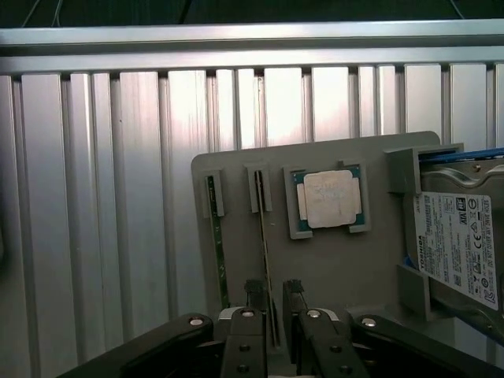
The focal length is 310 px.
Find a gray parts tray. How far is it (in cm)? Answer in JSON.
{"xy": [345, 268], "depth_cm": 25.6}
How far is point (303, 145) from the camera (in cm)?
25.5
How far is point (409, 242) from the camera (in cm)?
24.4
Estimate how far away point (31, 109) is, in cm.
25.3
